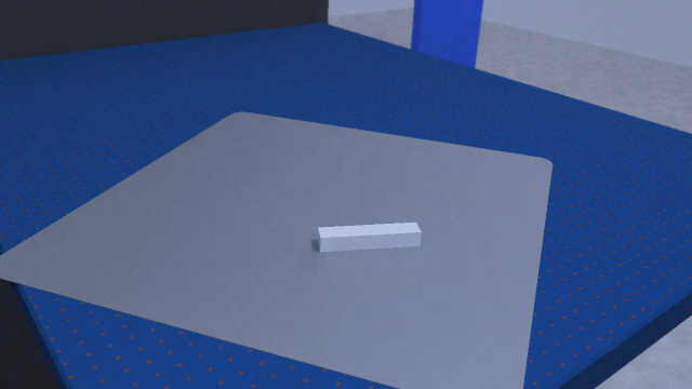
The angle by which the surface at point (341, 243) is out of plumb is 0 deg.
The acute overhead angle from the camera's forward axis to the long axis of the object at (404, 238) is 80 deg.
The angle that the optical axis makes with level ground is 27 deg.
